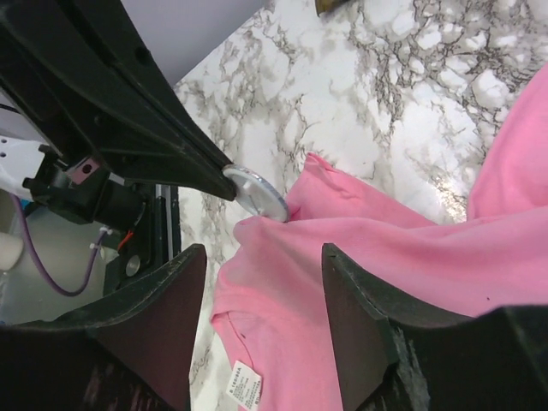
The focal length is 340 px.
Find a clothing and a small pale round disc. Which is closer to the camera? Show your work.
Clothing: pixel (484, 263), depth ~ 22.7 cm
Small pale round disc: pixel (258, 196), depth ~ 17.1 cm
Comparison: 17.1 < 22.7
Answer: small pale round disc
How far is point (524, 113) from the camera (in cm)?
24.1
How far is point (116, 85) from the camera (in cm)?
15.4
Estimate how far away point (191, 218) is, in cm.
44.1
